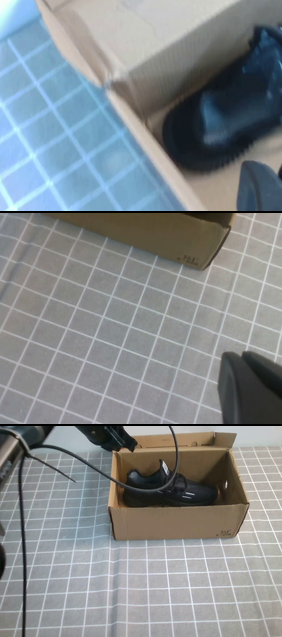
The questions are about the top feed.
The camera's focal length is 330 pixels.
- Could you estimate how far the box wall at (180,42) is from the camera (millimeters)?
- Close to 270 millimeters.
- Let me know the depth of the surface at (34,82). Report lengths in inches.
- I'd say 16.4 inches.
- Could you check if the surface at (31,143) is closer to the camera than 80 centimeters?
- Yes
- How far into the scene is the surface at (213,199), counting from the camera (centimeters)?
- About 31.9 centimeters.
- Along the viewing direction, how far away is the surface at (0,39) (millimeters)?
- Somewhere near 444 millimeters.
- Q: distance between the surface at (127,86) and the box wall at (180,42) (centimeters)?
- Somewhere around 5.6 centimeters.
